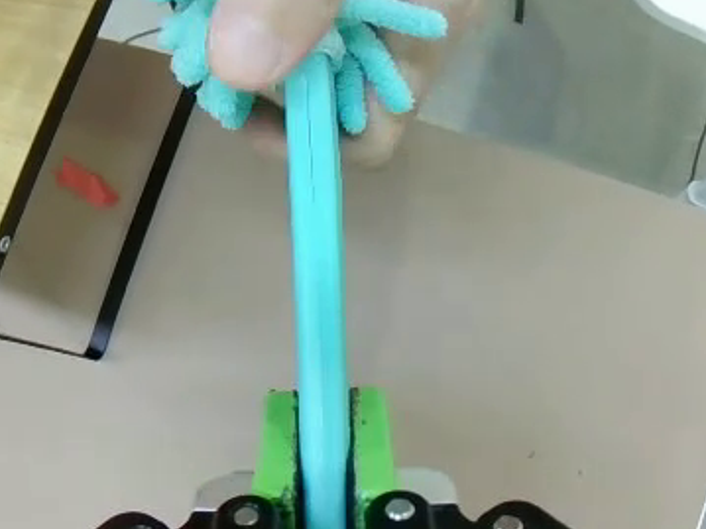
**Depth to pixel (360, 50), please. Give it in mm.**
151 mm

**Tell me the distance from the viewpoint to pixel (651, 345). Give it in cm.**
42.0 cm

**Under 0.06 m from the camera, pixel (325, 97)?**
no

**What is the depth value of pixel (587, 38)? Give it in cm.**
138.5 cm

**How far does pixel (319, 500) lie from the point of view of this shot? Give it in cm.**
12.5 cm

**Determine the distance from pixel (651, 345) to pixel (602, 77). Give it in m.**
1.096 m

